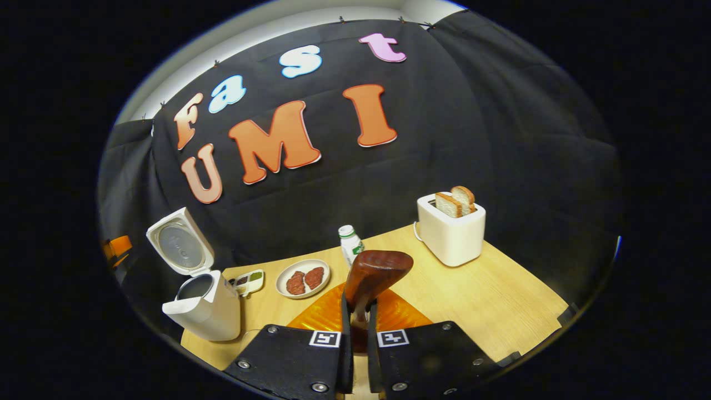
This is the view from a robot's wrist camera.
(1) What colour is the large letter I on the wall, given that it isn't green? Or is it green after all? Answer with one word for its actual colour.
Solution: Orange
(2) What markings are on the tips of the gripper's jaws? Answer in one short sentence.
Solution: Each jaw has a square black-and-white marker on it.
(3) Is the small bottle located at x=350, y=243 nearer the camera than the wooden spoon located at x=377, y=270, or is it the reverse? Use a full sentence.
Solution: Looking at the small bottle located at x=350, y=243 and the wooden spoon located at x=377, y=270, the camera sits closer to the wooden spoon.
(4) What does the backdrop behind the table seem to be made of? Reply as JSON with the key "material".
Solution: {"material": "fabric"}
